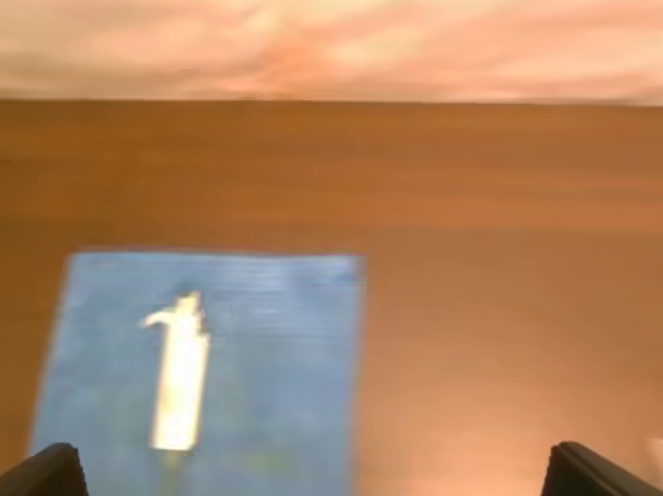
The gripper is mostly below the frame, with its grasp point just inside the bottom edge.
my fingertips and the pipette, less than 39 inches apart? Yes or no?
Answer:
yes
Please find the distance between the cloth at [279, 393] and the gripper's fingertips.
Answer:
about 16.7 inches
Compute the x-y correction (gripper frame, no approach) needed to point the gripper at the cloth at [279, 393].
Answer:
left 1.6 inches / down 10.0 inches
